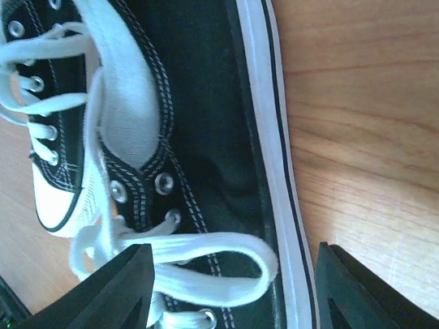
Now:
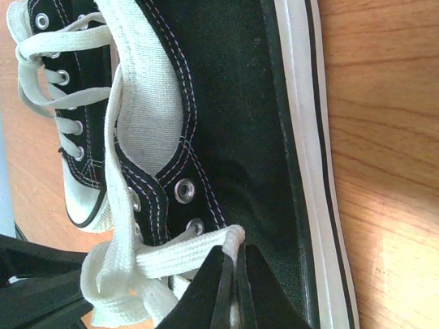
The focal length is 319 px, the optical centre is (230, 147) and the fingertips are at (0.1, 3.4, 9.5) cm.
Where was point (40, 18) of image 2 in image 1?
[14, 26]
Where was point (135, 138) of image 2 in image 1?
[116, 137]
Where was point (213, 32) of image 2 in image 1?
[186, 43]
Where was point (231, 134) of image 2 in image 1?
[203, 133]
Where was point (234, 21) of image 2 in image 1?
[206, 33]
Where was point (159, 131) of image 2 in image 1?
[139, 131]
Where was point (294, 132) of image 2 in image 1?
[258, 129]
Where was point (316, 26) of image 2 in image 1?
[275, 39]
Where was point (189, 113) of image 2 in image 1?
[166, 114]
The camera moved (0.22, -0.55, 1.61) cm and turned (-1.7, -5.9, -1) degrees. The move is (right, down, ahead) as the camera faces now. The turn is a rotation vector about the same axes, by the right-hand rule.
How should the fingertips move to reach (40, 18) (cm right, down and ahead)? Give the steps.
Match in image 1: (14, 26)
Lens distortion: small
Corrected for the turn = (14, 26) rotated by (1.7, 5.9, 1) degrees = (59, 19)
Shift in x = 59 - 40 = 19 px
Pixels from centre = 59 - 230 = -171 px
Depth = (focal length × move right - pixels from centre × move ahead) / shift = (319 × 0.22 - (-171) × 1.61) / 19 = (70.18 - (-275.31)) / 19 = 345.49 / 19 = 18.2 cm
Right of the camera ≈ -11.0 cm
Down from the camera ≈ -7.5 cm
Offset = (right, down, depth) - fingertips = (-11.0, -7.5, 18.2) - (0.1, 3.4, 9.5) = (-11.1, -10.9, 8.7) cm
Between the fingers? no
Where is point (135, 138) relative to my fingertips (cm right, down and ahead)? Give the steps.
Match in image 1: (116, 137)
Lens distortion: small
Corrected for the turn = (116, 137) rotated by (1.7, 5.9, 1) degrees = (152, 126)
Shift in x = 152 - 135 = 17 px
Pixels from centre = 152 - 230 = -78 px
Depth = (focal length × move right - pixels from centre × move ahead) / shift = (319 × 0.22 - (-78) × 1.61) / 17 = (70.18 - (-125.58)) / 17 = 195.76 / 17 = 11.5 cm
Right of the camera = (x - centre x) × depth / focal length = (135 - 230) × 11.5 / 319 = -3.4 cm
Down from the camera = (y - centre y) × depth / focal length = (138 - 147) × 11.5 / 319 = -0.3 cm
Offset = (right, down, depth) - fingertips = (-3.4, -0.3, 11.5) - (0.1, 3.4, 9.5) = (-3.5, -3.7, 2.0) cm
Between the fingers? no
